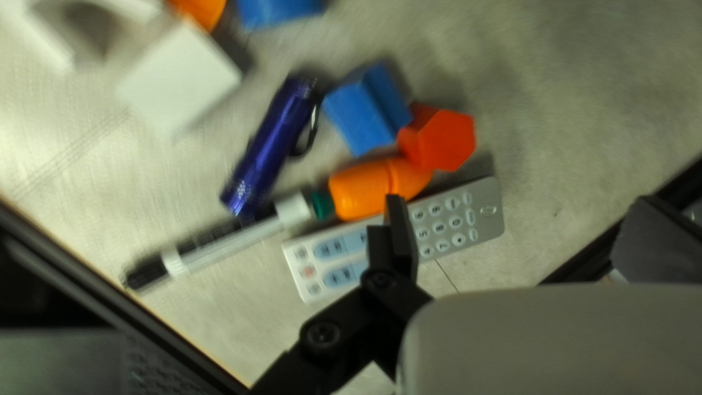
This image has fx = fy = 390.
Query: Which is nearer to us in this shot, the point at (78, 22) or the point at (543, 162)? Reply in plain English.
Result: The point at (78, 22), I think.
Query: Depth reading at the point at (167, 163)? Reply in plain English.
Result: It's roughly 23.1 cm from the lens.
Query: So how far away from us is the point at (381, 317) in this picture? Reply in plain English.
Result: Roughly 10.1 cm.
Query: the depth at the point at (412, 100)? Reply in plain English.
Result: Maybe 25.9 cm.
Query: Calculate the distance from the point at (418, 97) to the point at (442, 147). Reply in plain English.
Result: Close to 4.7 cm.
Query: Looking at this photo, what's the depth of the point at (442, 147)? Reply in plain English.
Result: Roughly 23.1 cm from the viewpoint.
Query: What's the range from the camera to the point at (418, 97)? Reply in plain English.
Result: Depth: 25.9 cm.
